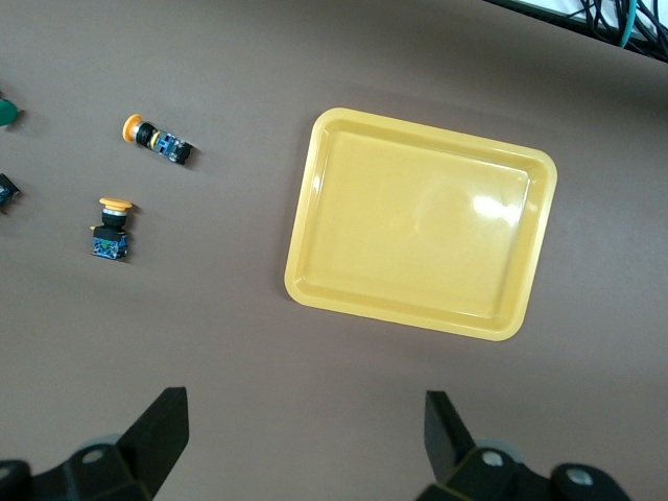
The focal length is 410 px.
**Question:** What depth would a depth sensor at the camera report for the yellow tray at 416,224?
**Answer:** 56.3 cm

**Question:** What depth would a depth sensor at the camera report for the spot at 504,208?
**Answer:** 56.4 cm

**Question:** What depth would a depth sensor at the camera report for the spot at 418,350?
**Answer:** 58.0 cm

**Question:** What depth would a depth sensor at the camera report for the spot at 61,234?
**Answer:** 55.6 cm

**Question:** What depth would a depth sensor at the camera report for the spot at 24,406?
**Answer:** 57.6 cm

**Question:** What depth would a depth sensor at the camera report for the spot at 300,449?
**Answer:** 58.9 cm

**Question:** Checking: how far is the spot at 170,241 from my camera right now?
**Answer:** 56.0 cm

